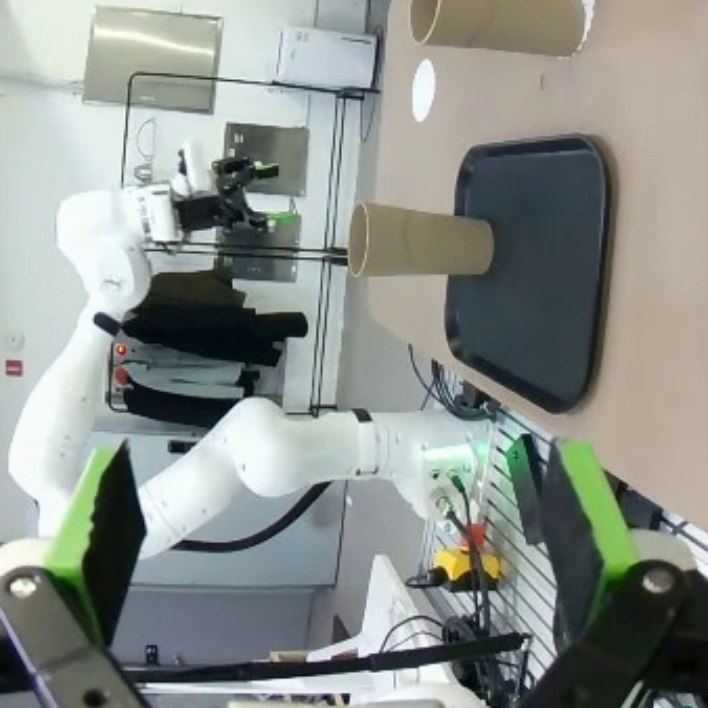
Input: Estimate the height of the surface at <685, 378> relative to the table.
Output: Around 0.0 cm
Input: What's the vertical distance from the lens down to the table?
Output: Around 39.5 cm
